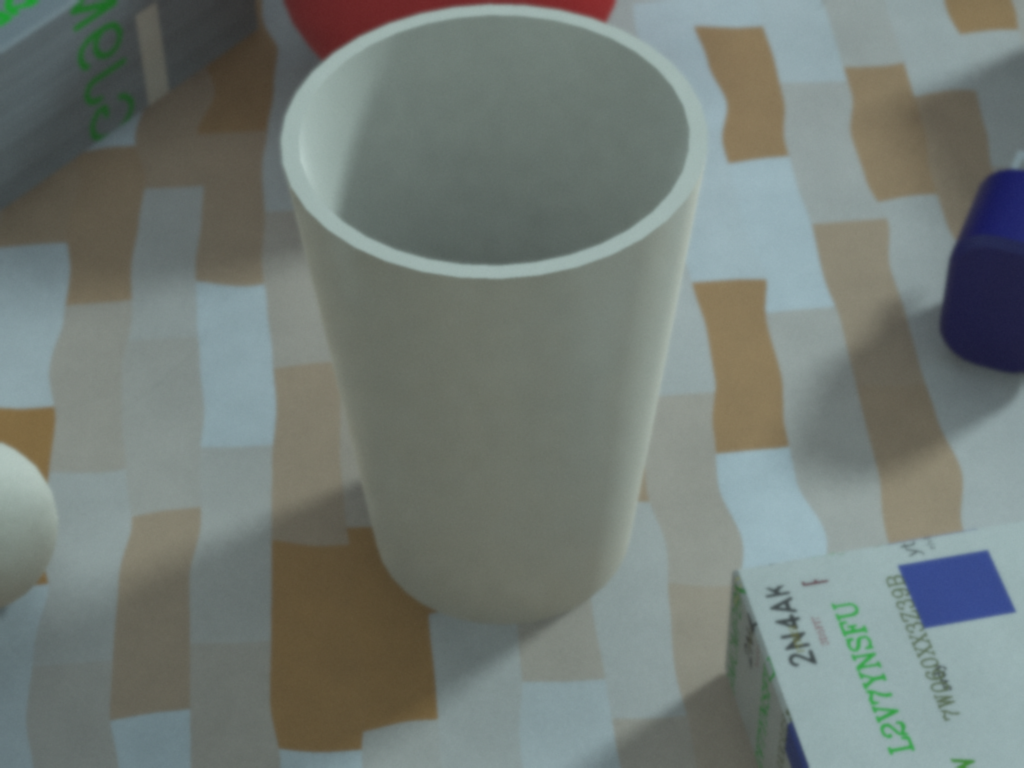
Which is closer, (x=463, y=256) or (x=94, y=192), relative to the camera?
(x=463, y=256)

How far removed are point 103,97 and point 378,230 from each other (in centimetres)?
13.2

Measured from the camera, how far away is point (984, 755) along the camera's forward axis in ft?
1.332

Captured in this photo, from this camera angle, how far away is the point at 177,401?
0.506 m

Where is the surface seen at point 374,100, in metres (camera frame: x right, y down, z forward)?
(-0.024, -0.050, 0.436)

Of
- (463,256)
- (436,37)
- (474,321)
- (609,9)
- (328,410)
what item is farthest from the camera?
(609,9)

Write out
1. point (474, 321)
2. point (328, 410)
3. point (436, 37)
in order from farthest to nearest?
point (328, 410)
point (436, 37)
point (474, 321)

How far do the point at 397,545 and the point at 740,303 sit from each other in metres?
0.107

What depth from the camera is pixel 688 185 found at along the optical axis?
0.402m

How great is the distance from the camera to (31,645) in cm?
46.2

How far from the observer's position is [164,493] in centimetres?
48.9

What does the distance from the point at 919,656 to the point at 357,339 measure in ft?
0.359

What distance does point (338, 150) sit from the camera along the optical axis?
432 millimetres

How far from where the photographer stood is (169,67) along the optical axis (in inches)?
22.52

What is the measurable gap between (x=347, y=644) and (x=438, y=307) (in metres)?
0.092

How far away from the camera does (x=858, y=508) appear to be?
48.3cm

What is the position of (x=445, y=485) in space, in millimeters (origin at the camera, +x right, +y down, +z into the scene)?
(-12, 18, 432)

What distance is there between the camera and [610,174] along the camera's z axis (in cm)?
44.6

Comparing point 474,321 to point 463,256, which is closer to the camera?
point 474,321

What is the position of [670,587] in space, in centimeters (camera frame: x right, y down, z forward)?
(3.0, 3.9, 47.0)

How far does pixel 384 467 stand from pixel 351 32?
0.130 meters

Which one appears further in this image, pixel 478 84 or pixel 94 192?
pixel 94 192

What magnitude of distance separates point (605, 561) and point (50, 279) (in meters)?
0.147
